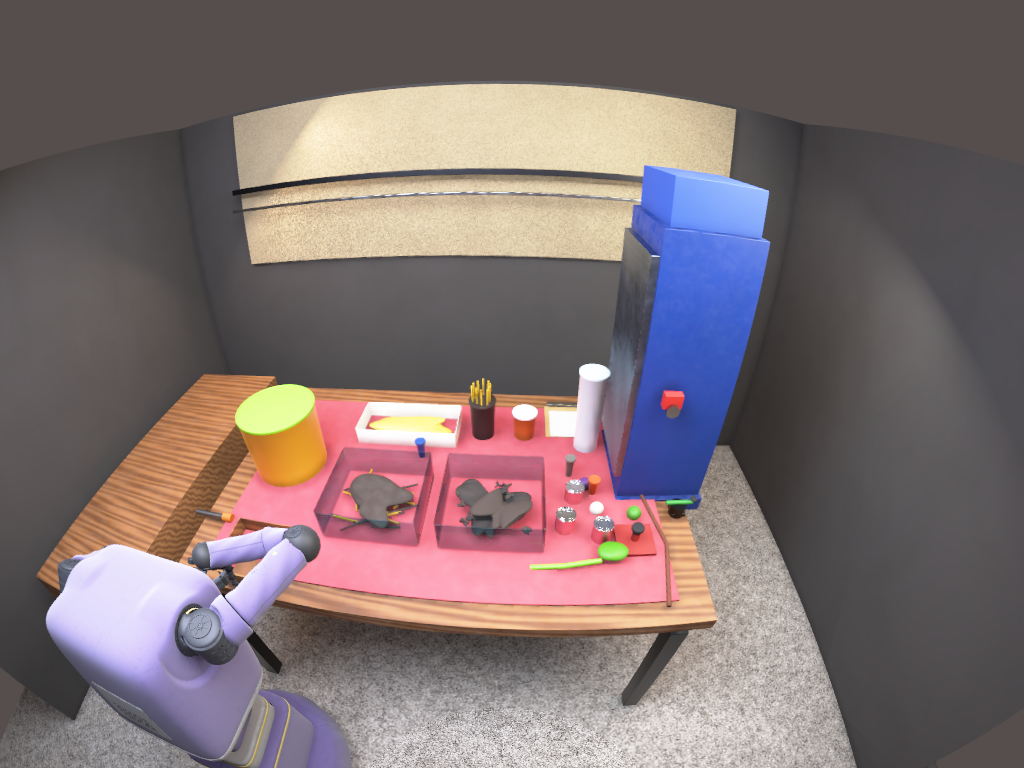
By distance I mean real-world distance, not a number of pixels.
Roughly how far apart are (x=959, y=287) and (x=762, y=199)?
0.889 metres

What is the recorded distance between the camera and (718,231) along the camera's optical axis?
1.084 meters

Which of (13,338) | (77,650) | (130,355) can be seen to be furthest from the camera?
(130,355)

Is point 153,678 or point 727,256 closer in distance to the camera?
point 153,678

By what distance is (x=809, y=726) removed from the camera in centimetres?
127.2

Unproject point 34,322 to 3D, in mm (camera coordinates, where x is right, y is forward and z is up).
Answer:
(-2051, 1148, 264)

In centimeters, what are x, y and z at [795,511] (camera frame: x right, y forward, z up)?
(154.0, 205.9, -69.3)

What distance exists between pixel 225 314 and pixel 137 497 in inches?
58.45

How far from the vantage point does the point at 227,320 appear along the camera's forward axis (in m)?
2.580

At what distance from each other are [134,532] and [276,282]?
166.9 cm

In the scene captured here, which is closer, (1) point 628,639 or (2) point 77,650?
(2) point 77,650

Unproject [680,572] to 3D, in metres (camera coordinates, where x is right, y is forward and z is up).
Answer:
(0.536, 1.286, -0.599)

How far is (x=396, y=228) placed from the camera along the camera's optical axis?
2.248 metres

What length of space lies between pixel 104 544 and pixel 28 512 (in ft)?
1.546

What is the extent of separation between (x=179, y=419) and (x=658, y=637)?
2.416m

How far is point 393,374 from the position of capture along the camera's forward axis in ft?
9.061

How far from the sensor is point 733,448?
9.553 ft

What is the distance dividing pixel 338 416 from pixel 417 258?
3.175 feet

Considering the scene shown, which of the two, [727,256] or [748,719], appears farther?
[748,719]

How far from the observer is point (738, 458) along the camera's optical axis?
282.2 cm

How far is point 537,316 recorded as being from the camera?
2.530 m

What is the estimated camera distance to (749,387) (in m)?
2.715

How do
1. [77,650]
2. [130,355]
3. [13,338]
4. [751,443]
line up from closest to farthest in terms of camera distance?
[77,650], [13,338], [130,355], [751,443]
